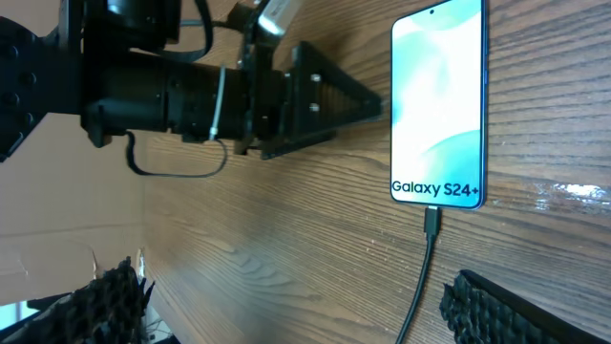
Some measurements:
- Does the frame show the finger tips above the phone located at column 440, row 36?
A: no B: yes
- A
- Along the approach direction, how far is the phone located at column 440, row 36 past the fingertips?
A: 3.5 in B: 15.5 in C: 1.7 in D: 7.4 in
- D
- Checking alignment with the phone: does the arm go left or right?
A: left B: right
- B
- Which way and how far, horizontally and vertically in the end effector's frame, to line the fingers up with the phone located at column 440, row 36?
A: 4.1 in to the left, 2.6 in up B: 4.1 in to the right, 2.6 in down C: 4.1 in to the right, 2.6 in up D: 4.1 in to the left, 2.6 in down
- C
